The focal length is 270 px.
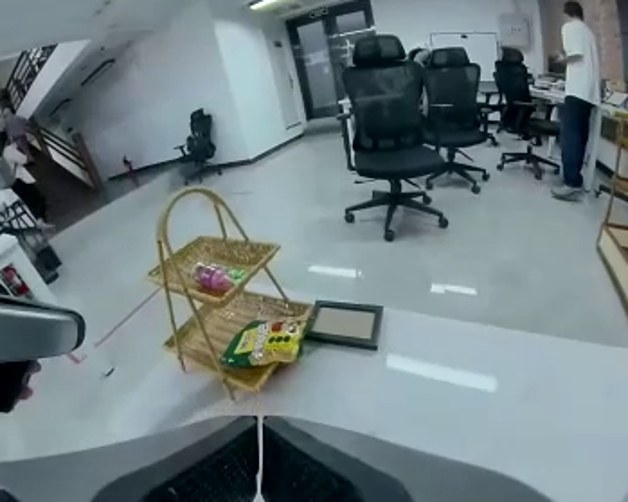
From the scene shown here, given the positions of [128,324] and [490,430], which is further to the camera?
[128,324]

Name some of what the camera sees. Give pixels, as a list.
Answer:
- basket (220, 294)

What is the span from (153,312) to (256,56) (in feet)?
16.13

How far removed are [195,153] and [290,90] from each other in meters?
2.75

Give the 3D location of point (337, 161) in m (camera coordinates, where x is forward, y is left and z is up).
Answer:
(3.513, -0.315, 1.155)

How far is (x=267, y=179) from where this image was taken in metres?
3.34

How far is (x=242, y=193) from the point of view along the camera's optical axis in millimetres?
3036

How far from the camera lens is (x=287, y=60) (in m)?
5.35

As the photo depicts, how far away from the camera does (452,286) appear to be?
1.25 metres

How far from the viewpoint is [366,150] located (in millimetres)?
1898

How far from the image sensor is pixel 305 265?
1580 mm

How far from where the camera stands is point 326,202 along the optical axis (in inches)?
92.31

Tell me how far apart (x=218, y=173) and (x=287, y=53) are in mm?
3351

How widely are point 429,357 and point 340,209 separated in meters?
1.77

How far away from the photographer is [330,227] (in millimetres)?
1932

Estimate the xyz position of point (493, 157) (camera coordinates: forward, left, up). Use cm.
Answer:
(291.9, -207.5, 109.1)

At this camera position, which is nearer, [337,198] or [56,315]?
[56,315]

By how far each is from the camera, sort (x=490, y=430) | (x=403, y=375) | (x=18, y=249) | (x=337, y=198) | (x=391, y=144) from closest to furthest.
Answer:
(x=490, y=430)
(x=403, y=375)
(x=18, y=249)
(x=391, y=144)
(x=337, y=198)
